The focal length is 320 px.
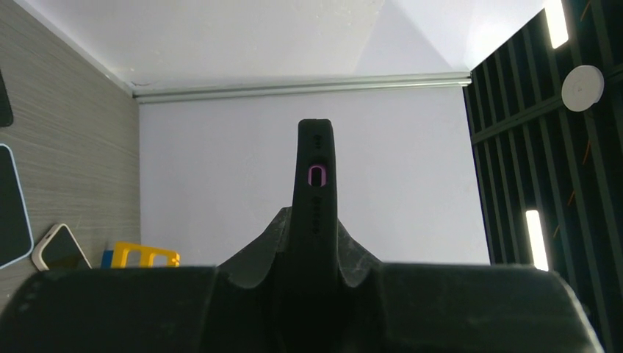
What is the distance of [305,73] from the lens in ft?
2.785

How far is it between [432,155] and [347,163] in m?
0.250

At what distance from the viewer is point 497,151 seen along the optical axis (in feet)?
8.344

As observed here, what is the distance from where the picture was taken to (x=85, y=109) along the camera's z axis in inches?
23.70

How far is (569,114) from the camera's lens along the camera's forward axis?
6.141ft

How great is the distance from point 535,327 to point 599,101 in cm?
224.1

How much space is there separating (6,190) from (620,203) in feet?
7.780

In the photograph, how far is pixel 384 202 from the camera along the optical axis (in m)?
0.886

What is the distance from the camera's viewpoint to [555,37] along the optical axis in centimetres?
193.5

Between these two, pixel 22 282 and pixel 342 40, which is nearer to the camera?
pixel 22 282

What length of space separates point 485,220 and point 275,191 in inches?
98.86

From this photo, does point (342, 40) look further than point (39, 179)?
Yes

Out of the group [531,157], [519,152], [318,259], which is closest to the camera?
[318,259]

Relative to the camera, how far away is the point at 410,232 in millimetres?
881

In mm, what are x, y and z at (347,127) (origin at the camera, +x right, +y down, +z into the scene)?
(101, -142, 906)

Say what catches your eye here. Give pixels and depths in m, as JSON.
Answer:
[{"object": "phone case", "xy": [316, 213], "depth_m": 0.090}]

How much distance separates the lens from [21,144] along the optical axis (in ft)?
1.462

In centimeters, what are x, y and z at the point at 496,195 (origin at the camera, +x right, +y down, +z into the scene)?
(154.0, 15.5, 262.7)
